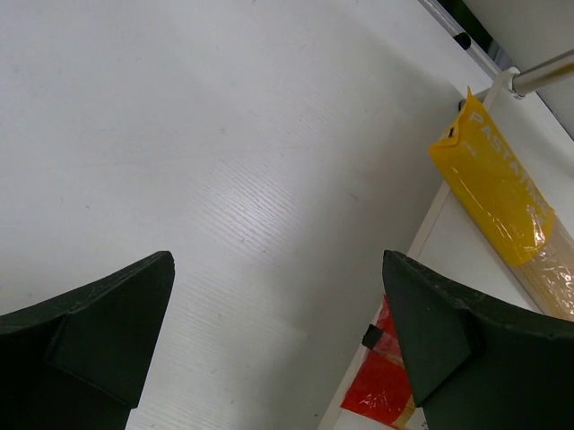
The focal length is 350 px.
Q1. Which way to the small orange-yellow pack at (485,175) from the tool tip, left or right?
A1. Right!

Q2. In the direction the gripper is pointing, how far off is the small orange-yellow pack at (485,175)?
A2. 15.2cm ahead.

